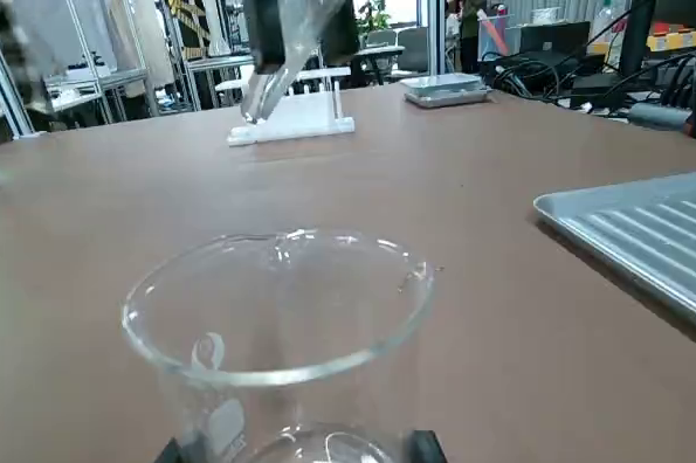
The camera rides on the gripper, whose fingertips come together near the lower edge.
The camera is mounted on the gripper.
For the hand to aim right at the ribbed tray located at (x=645, y=227), up or down according to its camera?
up
How far does the hand need to go straight ahead to be even with the ribbed tray located at (x=645, y=227) in cm? Leave out the unit.
19.1
Could you work out how far sideways the hand must move to line up with the ribbed tray located at (x=645, y=227) in cm?
right by 24.1
